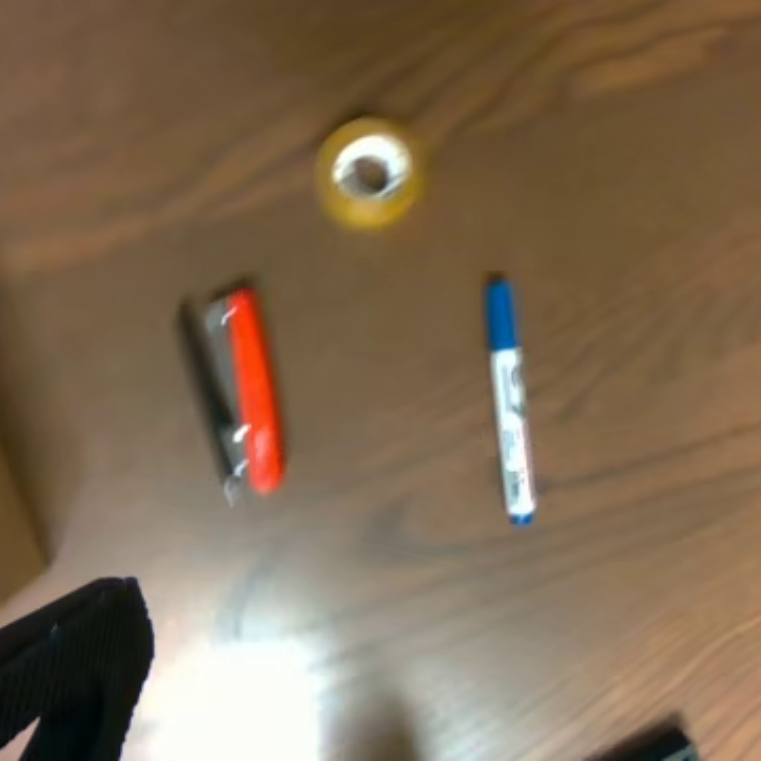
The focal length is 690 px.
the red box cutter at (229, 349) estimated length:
10.5 centimeters
